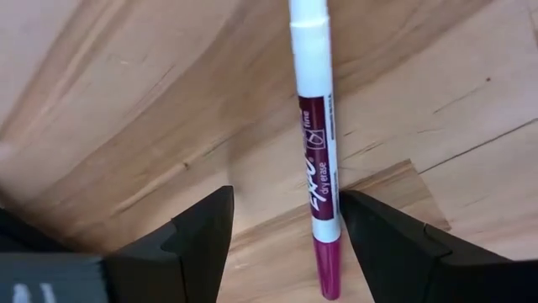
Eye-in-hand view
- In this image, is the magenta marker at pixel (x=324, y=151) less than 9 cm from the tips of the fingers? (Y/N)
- Y
